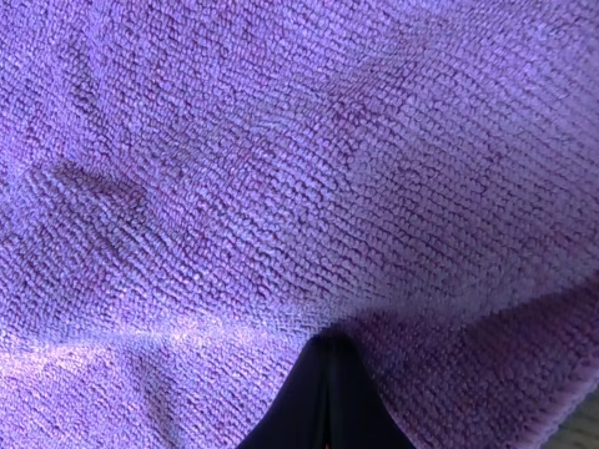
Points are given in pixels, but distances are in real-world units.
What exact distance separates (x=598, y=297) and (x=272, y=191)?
0.235 ft

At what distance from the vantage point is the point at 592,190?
7.6 centimetres

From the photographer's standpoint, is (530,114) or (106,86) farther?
(106,86)

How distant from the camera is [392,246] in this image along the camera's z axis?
8.6 centimetres

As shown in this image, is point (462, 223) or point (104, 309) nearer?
point (462, 223)

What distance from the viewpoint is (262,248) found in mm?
92

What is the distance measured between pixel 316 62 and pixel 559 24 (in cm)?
4.8

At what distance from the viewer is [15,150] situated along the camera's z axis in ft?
0.366

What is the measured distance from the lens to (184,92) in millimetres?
97

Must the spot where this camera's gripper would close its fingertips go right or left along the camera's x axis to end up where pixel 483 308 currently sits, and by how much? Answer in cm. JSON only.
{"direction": "right", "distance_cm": 3.3}

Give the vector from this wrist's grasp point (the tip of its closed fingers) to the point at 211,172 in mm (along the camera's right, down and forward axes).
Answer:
(-27, -46, 1)

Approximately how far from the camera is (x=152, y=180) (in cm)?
10.1

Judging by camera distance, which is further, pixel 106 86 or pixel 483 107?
pixel 106 86

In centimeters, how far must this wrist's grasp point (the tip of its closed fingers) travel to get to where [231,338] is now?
2.4

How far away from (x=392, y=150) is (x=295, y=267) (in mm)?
33

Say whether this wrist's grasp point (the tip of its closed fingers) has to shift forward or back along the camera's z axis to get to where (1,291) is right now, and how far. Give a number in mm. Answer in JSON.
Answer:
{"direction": "forward", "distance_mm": 18}

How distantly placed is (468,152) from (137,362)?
3.76 inches

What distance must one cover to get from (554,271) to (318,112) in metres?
0.059

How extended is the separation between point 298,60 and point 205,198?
1.49 inches

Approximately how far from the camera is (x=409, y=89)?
0.270 feet

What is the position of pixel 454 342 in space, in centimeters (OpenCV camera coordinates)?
(3.4, 2.6, 8.6)

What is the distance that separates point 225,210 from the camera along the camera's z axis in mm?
95

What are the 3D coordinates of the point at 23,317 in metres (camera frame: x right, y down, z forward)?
(-0.072, 0.024, 0.111)

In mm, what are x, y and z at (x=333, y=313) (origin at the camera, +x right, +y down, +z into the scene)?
(8, 20, 90)

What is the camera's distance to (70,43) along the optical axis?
0.341 ft
